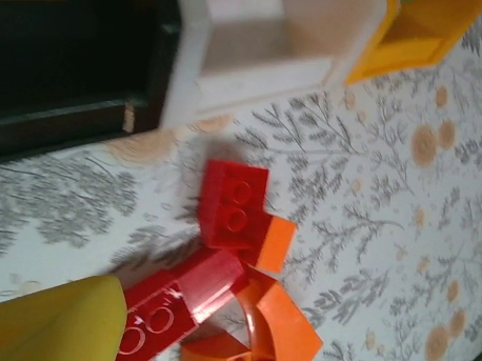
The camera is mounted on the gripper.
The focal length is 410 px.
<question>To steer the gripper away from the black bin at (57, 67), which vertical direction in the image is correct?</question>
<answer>down</answer>
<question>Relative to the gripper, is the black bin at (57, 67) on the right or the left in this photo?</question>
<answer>left</answer>
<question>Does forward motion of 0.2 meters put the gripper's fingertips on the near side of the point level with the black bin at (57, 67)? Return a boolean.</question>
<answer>false</answer>
